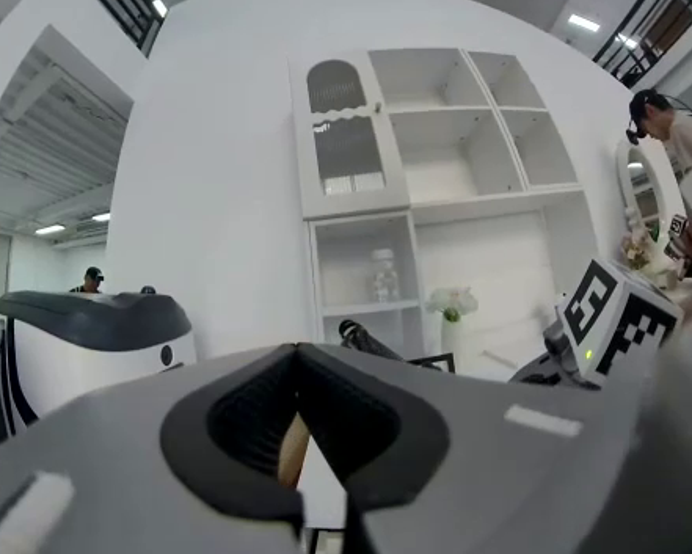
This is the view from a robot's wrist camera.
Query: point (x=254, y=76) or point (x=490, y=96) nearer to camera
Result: point (x=490, y=96)
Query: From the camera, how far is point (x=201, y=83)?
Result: about 89.3 cm
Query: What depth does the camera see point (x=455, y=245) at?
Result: about 88.9 cm
